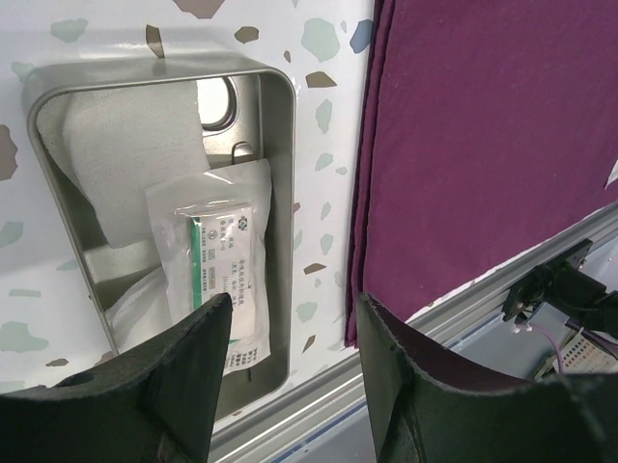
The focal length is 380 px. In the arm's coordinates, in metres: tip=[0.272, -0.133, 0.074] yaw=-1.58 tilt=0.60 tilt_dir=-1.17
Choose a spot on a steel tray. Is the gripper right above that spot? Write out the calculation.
Steel tray: at (280, 135)
Spot straight below the gripper: (242, 234)
Error right in the image ≈ 0.021 m
Error up in the image ≈ 0.047 m
Image right, in the arm's axes = (cos(yaw), sin(yaw)) = (cos(-1.58), sin(-1.58)) = (-0.009, -1.000)
Image up, in the arm's axes = (-sin(yaw), cos(yaw)) = (1.000, -0.009)
Move = error right × image right + error up × image up = 0.021 × (-0.009, -1.000) + 0.047 × (1.000, -0.009) = (0.047, -0.021) m
Goal = tip + move = (0.272, -0.133) + (0.047, -0.021) = (0.319, -0.154) m
Distance to move = √(0.047² + (-0.021)²) = 0.051 m
Lined up (within 0.02 m)? 0.051 ≥ 0.02, so no
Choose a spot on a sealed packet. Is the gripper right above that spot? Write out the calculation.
Sealed packet: at (217, 256)
Spot straight below the gripper: (242, 234)
Error right in the image ≈ -0.014 m
Error up in the image ≈ -0.006 m
Image right, in the arm's axes = (cos(yaw), sin(yaw)) = (cos(-1.58), sin(-1.58)) = (-0.009, -1.000)
Image up, in the arm's axes = (-sin(yaw), cos(yaw)) = (1.000, -0.009)
Move = error right × image right + error up × image up = -0.014 × (-0.009, -1.000) + (-0.006) × (1.000, -0.009) = (-0.006, 0.014) m
Goal = tip + move = (0.272, -0.133) + (-0.006, 0.014) = (0.266, -0.119) m
Distance to move = √((-0.006)² + 0.014²) = 0.015 m
Lined up (within 0.02 m)? 0.015 < 0.02, so yes
